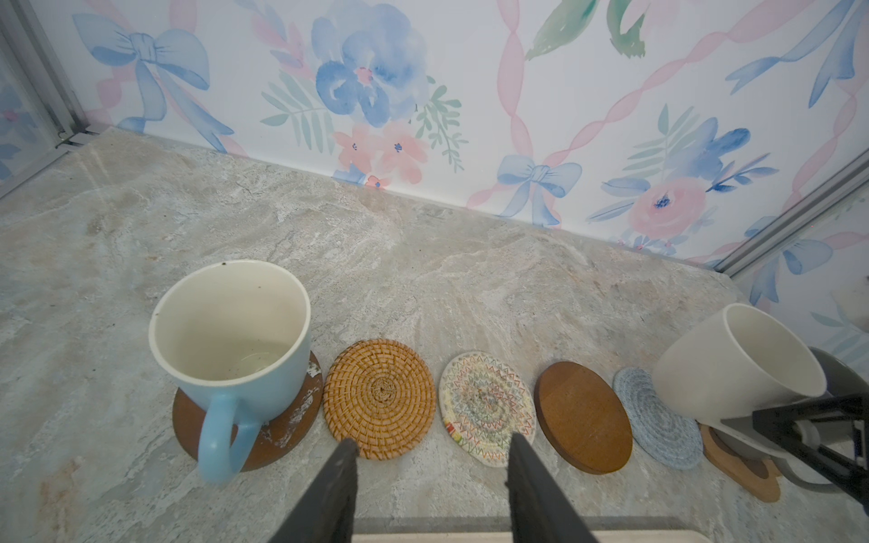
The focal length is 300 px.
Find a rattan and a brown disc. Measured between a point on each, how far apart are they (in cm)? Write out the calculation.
Rattan: pixel (378, 397), depth ≈ 28.6 cm
Brown disc: pixel (580, 412), depth ≈ 32.6 cm
Difference across the image ≈ 21.3 cm
Depth difference = 32.6 - 28.6 = 4.0 cm
Straight-line distance = sqrt(difference across the image^2 + depth difference^2) = sqrt(21.3^2 + 4.0^2) = 21.7 cm
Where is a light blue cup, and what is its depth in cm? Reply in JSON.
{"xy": [231, 321], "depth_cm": 22.9}
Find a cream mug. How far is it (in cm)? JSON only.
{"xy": [737, 366], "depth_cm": 25.1}
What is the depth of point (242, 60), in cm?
39.4
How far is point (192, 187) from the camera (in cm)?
38.8
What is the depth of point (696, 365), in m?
0.284
